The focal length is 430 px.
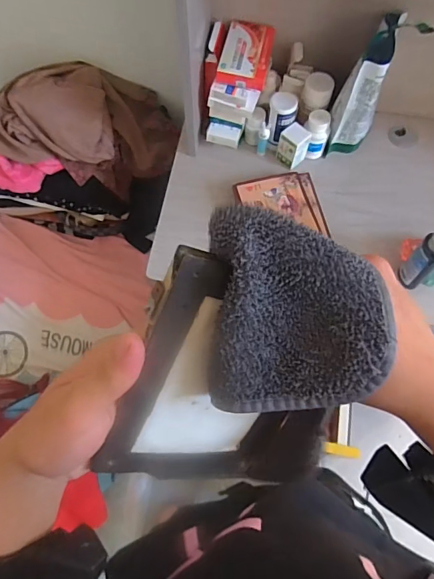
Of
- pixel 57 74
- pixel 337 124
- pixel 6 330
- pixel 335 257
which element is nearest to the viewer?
pixel 335 257

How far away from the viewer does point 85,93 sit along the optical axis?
2.780ft

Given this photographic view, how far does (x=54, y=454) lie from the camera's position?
232 mm

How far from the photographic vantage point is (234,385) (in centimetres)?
24.3

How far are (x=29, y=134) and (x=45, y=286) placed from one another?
1.083 feet

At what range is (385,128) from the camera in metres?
0.865

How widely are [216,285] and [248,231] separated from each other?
1.37 inches

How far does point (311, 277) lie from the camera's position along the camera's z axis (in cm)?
21.8

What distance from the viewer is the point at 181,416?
0.276 meters

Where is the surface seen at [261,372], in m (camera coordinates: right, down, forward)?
(0.025, 0.047, 0.243)

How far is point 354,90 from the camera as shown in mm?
681

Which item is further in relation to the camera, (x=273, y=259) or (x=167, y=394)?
(x=167, y=394)

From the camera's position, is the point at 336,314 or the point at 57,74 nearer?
the point at 336,314

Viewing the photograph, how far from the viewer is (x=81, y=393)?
0.764 ft

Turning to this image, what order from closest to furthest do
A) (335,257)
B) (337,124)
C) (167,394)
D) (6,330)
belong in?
(335,257)
(167,394)
(337,124)
(6,330)

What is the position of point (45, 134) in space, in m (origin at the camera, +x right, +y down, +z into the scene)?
(-0.332, -0.300, 0.836)

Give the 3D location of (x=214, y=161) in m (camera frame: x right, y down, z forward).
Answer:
(-0.004, -0.246, 0.828)

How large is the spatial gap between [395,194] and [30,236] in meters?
0.823

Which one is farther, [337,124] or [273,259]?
[337,124]

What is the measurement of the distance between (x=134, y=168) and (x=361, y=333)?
2.756 feet

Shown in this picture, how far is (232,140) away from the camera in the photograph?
795mm

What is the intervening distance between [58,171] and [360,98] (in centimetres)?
58.8

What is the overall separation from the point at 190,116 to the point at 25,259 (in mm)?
534
